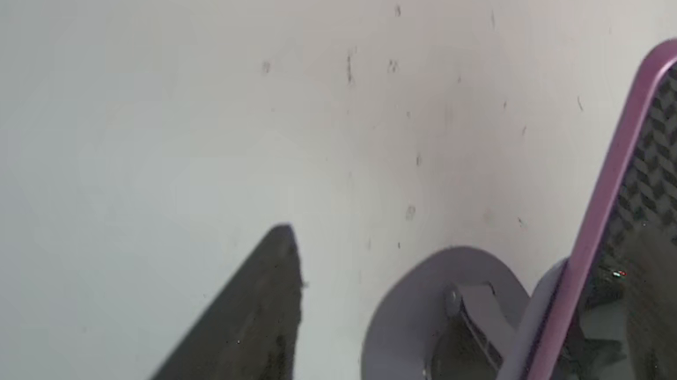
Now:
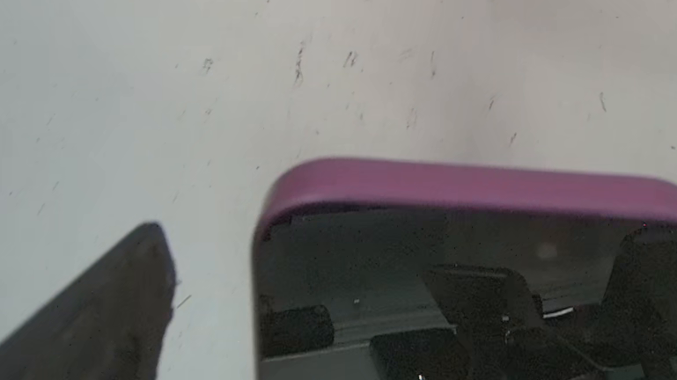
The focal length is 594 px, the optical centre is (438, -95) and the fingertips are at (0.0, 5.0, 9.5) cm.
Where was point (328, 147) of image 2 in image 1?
[385, 138]
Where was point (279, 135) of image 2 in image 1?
[338, 130]
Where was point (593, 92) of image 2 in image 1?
[573, 97]
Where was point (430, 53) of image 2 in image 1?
[454, 64]
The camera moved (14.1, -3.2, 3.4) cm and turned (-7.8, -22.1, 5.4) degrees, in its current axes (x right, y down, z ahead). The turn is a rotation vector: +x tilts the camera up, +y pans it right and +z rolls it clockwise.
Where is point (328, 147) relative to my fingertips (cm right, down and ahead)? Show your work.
Same point in image 1: (385, 138)
Lens distortion: small
Corrected for the turn = (385, 138) rotated by (7.8, 22.1, -5.4) degrees = (636, 50)
Shift in x = 636 − 328 = 308 px
Pixels from centre = 636 − 438 = 198 px
Depth = (focal length × move right − pixels from centre × move ahead) / shift = (594 × 14.1 − 198 × 3.4) / 308 = (8375.4 − 673.2) / 308 = 7702.2 / 308 = 25.0 cm
Right of the camera ≈ -4.7 cm
Down from the camera ≈ 9.6 cm
Offset = (right, down, depth) − fingertips = (-4.7, 9.6, 25.0) − (0.0, 5.0, 9.5) = (-4.7, 4.6, 15.5) cm
Between the fingers? no
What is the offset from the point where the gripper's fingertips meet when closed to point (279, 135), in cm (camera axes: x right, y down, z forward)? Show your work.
Same point in image 1: (338, 130)
Lens distortion: small
Corrected for the turn = (338, 130) rotated by (7.8, 22.1, -5.4) degrees = (587, 41)
Shift in x = 587 − 279 = 308 px
Pixels from centre = 587 − 438 = 149 px
Depth = (focal length × move right − pixels from centre × move ahead) / shift = (594 × 14.1 − 149 × 3.4) / 308 = (8375.4 − 506.6) / 308 = 7868.8 / 308 = 25.5 cm
Right of the camera ≈ -6.9 cm
Down from the camera ≈ 9.3 cm
Offset = (right, down, depth) − fingertips = (-6.9, 9.3, 25.5) − (0.0, 5.0, 9.5) = (-6.9, 4.3, 16.0) cm
Between the fingers? no
